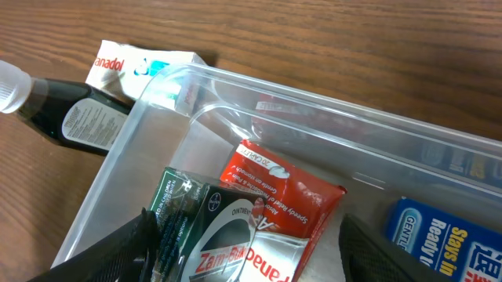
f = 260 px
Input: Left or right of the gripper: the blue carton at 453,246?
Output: Right
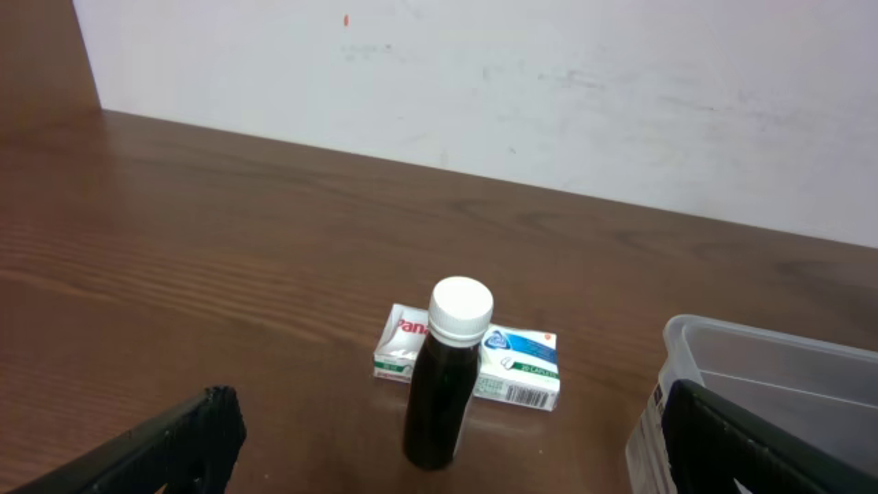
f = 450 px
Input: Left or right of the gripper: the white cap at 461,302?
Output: Right
